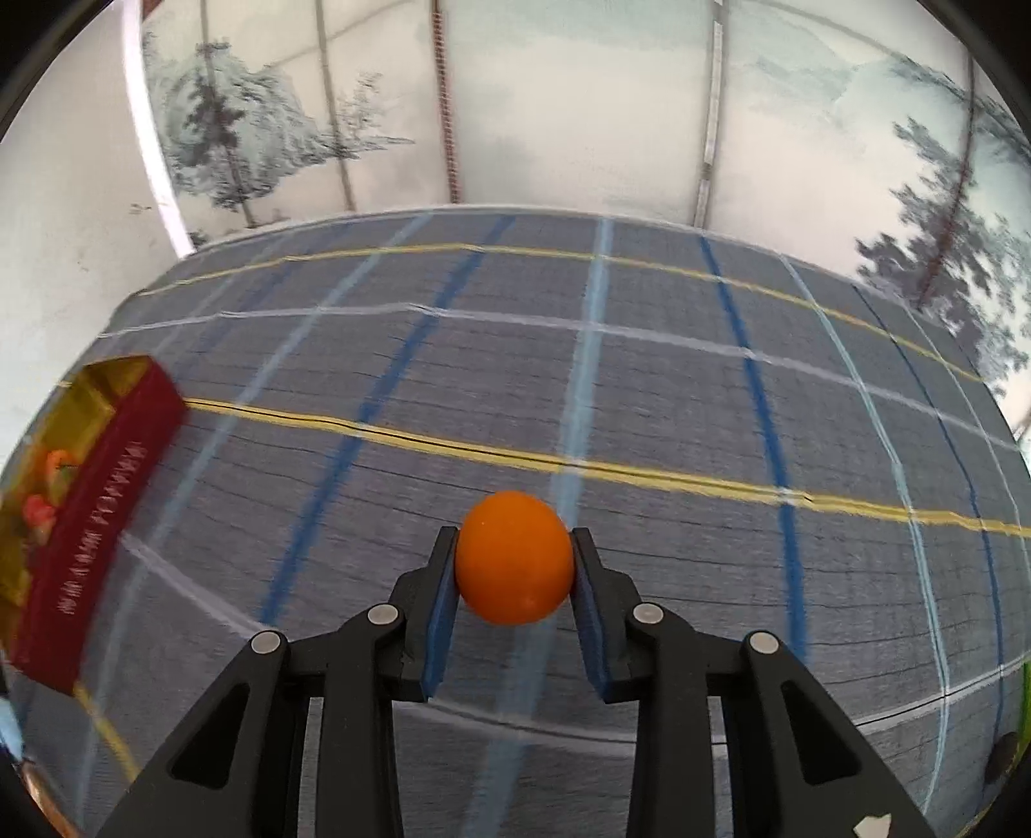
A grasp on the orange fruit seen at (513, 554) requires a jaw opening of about 3.1 cm.
